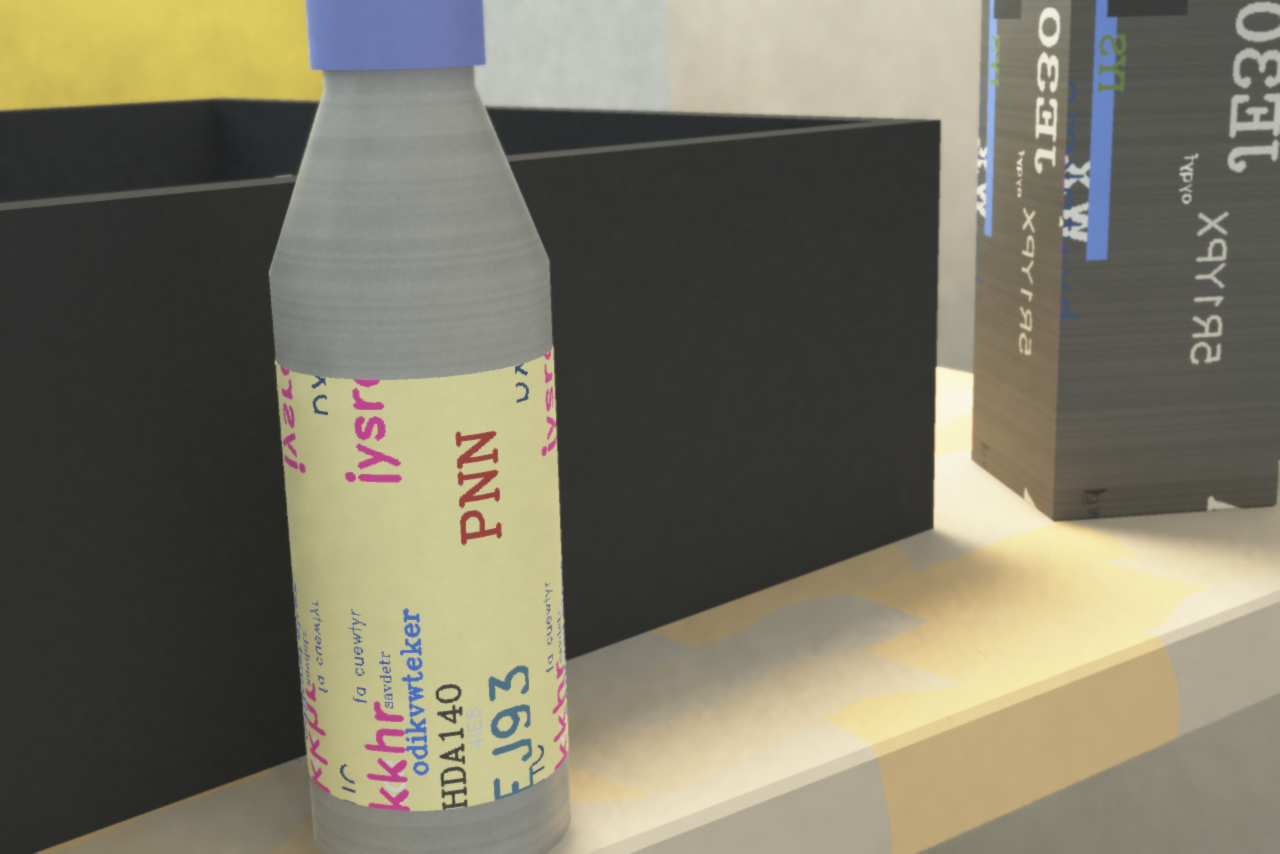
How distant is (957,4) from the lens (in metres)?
0.789

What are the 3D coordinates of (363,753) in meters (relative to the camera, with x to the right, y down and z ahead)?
(-0.049, 0.057, 0.291)

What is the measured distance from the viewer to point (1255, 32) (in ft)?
1.538

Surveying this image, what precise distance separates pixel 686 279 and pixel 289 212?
142 mm

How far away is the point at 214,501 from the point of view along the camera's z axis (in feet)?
1.069

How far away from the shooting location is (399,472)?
27.7 cm

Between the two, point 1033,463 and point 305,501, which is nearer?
point 305,501

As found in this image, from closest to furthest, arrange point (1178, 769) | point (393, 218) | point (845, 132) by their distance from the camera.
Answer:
point (393, 218) < point (845, 132) < point (1178, 769)

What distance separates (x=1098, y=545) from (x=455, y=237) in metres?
0.266

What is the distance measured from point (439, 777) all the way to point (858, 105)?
24.57 inches

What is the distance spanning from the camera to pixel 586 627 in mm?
401

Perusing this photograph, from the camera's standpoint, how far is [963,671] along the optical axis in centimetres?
38.6

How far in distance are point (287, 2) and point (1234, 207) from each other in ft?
2.597

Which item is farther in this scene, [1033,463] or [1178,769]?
[1178,769]

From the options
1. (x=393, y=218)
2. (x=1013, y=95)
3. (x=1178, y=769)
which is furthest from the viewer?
(x=1178, y=769)

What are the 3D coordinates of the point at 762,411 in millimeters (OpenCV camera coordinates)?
(32, -4, 432)

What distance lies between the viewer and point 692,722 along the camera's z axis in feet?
1.186

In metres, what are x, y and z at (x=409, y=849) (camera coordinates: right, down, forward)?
(-0.041, 0.075, 0.294)

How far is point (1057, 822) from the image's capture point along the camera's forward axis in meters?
0.823

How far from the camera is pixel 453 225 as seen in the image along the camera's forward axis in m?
0.273

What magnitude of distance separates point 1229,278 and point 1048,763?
17.7 cm

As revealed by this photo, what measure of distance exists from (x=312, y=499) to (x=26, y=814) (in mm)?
87

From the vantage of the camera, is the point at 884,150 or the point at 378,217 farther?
the point at 884,150
